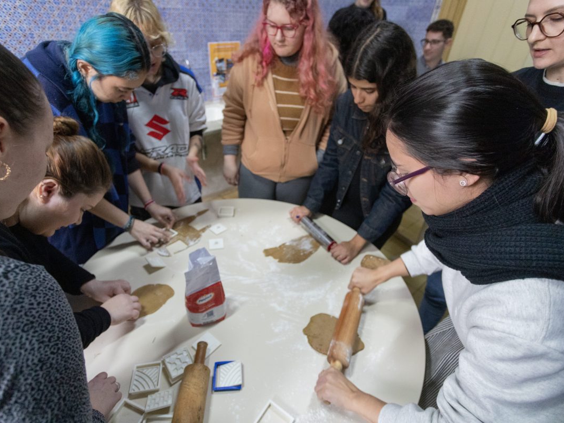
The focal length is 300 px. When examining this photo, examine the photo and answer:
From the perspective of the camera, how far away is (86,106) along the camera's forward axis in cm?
121

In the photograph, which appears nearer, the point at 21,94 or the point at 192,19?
the point at 21,94

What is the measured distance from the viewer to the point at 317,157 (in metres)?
1.95

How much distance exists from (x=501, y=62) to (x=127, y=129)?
3.00 meters

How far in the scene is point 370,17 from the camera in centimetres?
234

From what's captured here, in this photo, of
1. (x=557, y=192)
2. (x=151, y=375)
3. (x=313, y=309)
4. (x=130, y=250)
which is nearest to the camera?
(x=557, y=192)

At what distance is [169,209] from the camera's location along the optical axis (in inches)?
62.0

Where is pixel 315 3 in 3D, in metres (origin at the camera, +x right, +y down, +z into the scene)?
(0.17, -1.09, 1.60)

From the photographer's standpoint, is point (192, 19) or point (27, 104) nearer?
point (27, 104)

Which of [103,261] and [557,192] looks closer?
[557,192]

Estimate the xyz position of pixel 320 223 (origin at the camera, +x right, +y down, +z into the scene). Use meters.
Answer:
(0.20, 0.07, 1.61)

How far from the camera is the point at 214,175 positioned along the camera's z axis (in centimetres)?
345

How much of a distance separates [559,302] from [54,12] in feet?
9.19

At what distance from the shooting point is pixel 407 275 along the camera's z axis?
121 centimetres

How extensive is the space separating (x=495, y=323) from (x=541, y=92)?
110 centimetres

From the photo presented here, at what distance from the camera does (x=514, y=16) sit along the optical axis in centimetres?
242

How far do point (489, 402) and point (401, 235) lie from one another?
2.43 metres

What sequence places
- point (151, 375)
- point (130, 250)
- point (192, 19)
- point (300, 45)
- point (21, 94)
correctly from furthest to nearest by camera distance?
point (192, 19) > point (300, 45) > point (130, 250) > point (151, 375) > point (21, 94)

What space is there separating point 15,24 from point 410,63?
7.41 feet

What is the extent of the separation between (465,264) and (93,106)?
144cm

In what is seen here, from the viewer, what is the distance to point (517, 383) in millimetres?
634

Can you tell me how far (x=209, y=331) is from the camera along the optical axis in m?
1.04

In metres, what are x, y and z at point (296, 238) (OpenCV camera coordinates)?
(0.07, 0.13, 1.48)
